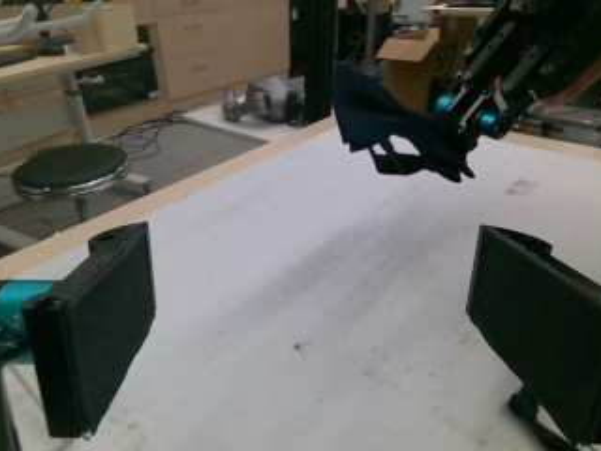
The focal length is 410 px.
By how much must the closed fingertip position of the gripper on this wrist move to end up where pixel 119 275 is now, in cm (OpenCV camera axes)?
(-3.7, 0.2, -3.7)

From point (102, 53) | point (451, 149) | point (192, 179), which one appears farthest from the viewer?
point (102, 53)

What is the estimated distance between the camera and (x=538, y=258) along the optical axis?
3.22 inches

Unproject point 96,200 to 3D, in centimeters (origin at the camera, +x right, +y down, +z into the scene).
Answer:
(-92.6, -11.5, 178.4)

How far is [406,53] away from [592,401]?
2.37m

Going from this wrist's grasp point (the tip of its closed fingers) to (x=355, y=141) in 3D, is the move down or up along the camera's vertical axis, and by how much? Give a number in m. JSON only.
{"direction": "up", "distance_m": 0.057}

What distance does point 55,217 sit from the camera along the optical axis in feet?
5.49

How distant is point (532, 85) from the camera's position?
0.870 feet

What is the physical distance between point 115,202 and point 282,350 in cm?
170.8

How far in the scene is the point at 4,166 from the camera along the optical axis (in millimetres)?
1971

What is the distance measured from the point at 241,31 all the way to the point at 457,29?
1.64 meters

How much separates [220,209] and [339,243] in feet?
0.46

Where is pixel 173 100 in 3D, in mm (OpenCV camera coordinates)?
(-911, -895, 2858)

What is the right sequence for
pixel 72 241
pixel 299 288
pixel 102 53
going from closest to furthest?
pixel 299 288
pixel 72 241
pixel 102 53

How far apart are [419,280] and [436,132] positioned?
12.8 cm

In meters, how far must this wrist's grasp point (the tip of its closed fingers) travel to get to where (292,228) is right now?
0.30

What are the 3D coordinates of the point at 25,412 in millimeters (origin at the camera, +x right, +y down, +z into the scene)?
(-168, 115, 236)

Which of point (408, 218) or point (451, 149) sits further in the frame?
point (408, 218)

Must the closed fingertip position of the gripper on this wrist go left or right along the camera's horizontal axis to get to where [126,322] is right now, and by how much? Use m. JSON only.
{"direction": "left", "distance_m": 0.037}

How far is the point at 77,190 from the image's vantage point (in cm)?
104.1

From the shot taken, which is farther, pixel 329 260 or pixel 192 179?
pixel 192 179

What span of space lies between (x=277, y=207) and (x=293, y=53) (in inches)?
135.52

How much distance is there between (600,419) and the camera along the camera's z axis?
6.7cm

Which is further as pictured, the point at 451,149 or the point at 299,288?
the point at 299,288

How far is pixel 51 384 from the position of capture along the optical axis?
6.2 cm

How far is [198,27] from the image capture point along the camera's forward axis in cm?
280.5

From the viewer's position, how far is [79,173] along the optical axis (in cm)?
106.3
